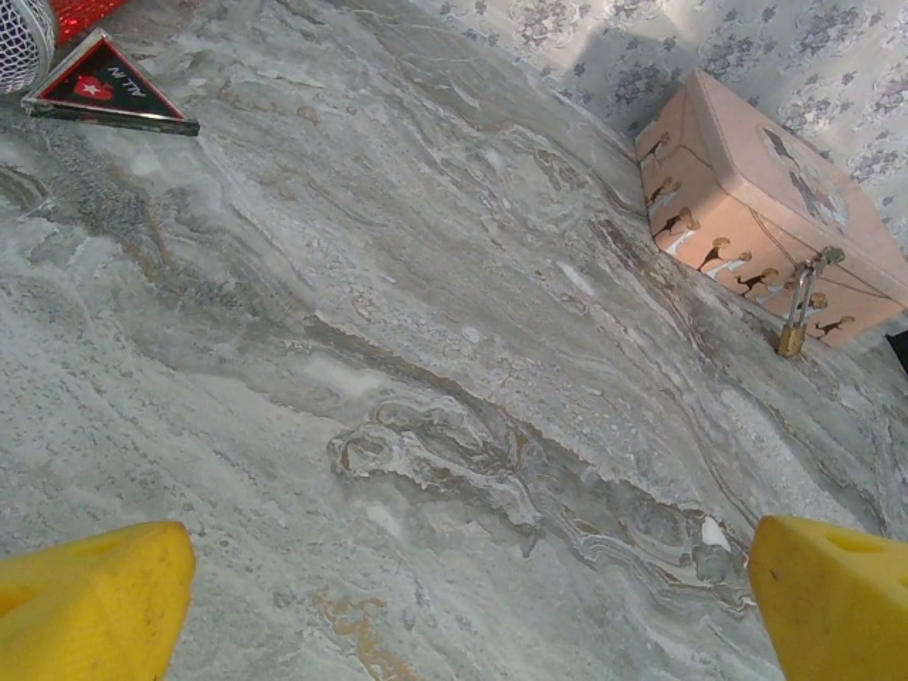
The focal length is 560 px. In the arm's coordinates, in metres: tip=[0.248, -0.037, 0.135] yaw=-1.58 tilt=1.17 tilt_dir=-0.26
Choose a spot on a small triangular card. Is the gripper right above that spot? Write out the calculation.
Small triangular card: at (107, 85)
Spot straight below the gripper: (277, 653)
Offset right in the image: about -0.130 m
Offset up in the image: about 0.225 m
Image right, in the arm's axes = (cos(yaw), sin(yaw)) = (cos(-1.58), sin(-1.58)) = (-0.009, -1.000)
Image up, in the arm's axes = (-sin(yaw), cos(yaw)) = (1.000, -0.009)
Move = offset right * image right + offset up * image up = -0.130 * (-0.009, -1.000) + 0.225 * (1.000, -0.009) = (0.226, 0.128) m
Goal = tip + move = (0.248, -0.037) + (0.226, 0.128) = (0.474, 0.091) m
Length of the move = sqrt(0.226^2 + 0.128^2) = 0.260 m
Lined up (within 0.02 m)? 0.260 >= 0.02, so no
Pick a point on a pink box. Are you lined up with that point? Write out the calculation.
Pink box: at (752, 197)
Spot straight below the gripper: (277, 653)
Offset right in the image: about 0.273 m
Offset up in the image: about 0.314 m
Image right, in the arm's axes = (cos(yaw), sin(yaw)) = (cos(-1.58), sin(-1.58)) = (-0.009, -1.000)
Image up, in the arm's axes = (-sin(yaw), cos(yaw)) = (1.000, -0.009)
Move = offset right * image right + offset up * image up = 0.273 * (-0.009, -1.000) + 0.314 * (1.000, -0.009) = (0.312, -0.276) m
Goal = tip + move = (0.248, -0.037) + (0.312, -0.276) = (0.560, -0.313) m
Length of the move = sqrt(0.312^2 + (-0.276)^2) = 0.417 m
Lined up (within 0.02 m)? 0.417 >= 0.02, so no
